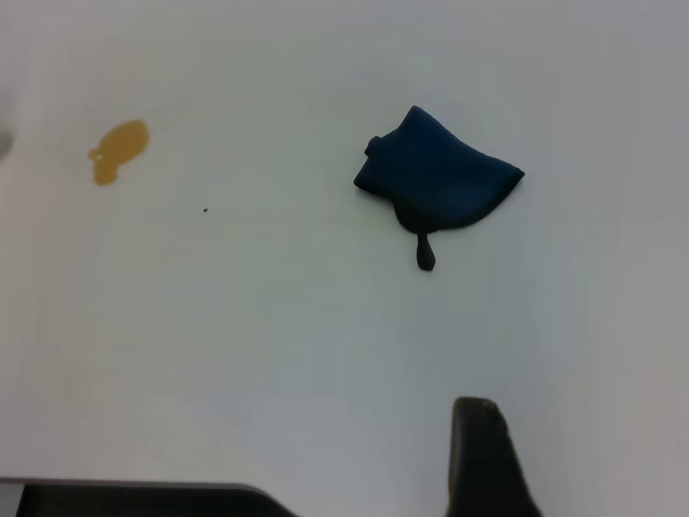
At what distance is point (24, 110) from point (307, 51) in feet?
0.983

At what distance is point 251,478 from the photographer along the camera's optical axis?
1.540 ft

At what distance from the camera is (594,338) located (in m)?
0.508

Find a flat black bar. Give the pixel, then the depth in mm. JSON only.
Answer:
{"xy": [141, 501], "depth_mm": 467}

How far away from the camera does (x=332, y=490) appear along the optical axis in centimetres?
46.1

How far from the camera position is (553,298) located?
1.732ft

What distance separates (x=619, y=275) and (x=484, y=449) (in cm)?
47.8

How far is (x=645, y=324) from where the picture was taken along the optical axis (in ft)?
1.677

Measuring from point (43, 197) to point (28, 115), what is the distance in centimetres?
11.5

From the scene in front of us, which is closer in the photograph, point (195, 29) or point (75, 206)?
point (75, 206)

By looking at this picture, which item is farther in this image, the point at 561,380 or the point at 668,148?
the point at 668,148

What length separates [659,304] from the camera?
20.44 inches

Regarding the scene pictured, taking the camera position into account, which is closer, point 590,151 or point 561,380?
point 561,380

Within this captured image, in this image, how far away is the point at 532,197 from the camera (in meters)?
0.582

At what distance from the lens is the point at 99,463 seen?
0.482 metres

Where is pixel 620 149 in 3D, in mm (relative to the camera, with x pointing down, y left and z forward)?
(-105, -258, 604)

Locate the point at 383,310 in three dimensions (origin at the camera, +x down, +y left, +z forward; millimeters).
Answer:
(38, -37, 532)

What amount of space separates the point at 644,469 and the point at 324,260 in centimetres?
28.6
